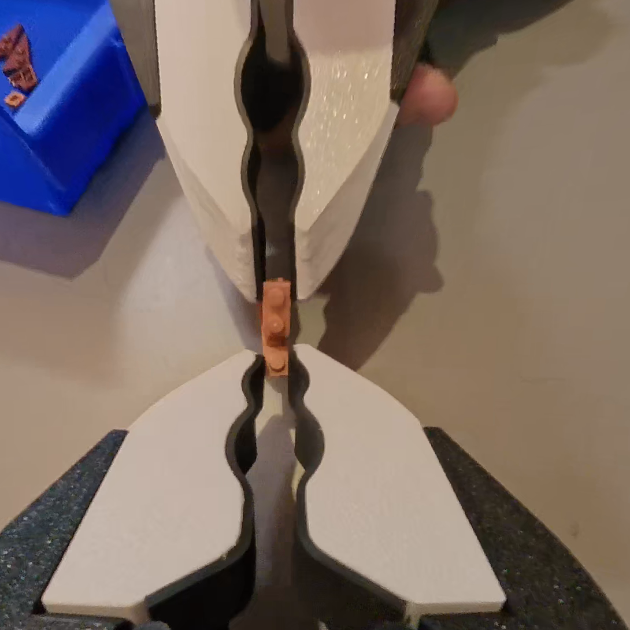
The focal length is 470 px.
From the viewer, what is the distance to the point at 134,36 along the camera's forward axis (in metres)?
0.136

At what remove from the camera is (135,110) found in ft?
0.785

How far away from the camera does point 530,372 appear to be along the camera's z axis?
176mm

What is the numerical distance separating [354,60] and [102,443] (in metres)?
0.114

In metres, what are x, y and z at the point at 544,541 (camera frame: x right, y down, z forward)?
(0.035, 0.036, 0.070)

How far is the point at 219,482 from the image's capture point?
3.04 inches

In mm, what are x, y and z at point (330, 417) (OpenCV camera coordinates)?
(3, 23, 96)

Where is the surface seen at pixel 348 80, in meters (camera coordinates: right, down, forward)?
(0.007, -0.058, 0.134)

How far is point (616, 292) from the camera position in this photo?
0.194 m

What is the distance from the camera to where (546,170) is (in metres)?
0.230

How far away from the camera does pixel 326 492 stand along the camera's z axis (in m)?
0.077

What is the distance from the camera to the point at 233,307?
193mm

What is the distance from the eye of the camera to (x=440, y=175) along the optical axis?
230 mm
